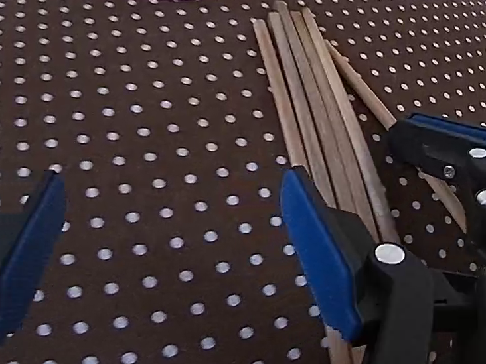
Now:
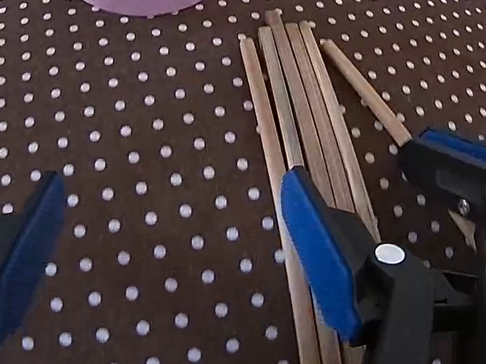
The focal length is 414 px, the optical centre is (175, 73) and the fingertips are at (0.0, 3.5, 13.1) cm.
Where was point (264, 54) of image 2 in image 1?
[274, 33]
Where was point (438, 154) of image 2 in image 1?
[424, 130]
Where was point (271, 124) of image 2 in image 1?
[283, 91]
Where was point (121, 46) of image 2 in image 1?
[151, 21]
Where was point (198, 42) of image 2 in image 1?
[217, 22]
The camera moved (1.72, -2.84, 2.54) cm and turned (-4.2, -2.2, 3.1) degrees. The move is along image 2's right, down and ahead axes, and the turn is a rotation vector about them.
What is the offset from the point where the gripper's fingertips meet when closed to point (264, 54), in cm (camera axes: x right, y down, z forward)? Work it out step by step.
In image 1: (274, 33)
Lens distortion: small
With the camera's turn undone = (274, 33) rotated by (4.2, 2.2, -3.1) degrees = (289, -4)
Parallax in y = -4 − 54 = -58 px
Pixels from centre = -4 − 73 = -77 px
Depth = (focal length × move down − pixels from centre × move ahead) / parallax = (414 × (-2.84) − (-77) × 2.54) / (-58) = (-1175.76 − (-195.58)) / (-58) = -980.18 / (-58) = 16.9 cm
Right of the camera = (x − centre x) × depth / focal length = (264 − 175) × 16.9 / 414 = 3.6 cm
Down from the camera = (y − centre y) × depth / focal length = (54 − 73) × 16.9 / 414 = -0.8 cm
From the fingertips = (right, down, depth) − fingertips = (3.6, -0.8, 16.9) − (0.0, 3.5, 13.1) = (3.6, -4.3, 3.8) cm
Between the fingers? no
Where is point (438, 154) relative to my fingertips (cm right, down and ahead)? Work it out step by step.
In image 1: (424, 130)
Lens distortion: too large to triangulate
Estimated depth ≈ 11.7 cm
Right of the camera ≈ 8.9 cm
Down from the camera ≈ 2.7 cm
From the fingertips = (right, down, depth) − fingertips = (8.9, 2.7, 11.7) − (0.0, 3.5, 13.1) = (8.9, -0.8, -1.4) cm
Between the fingers? no
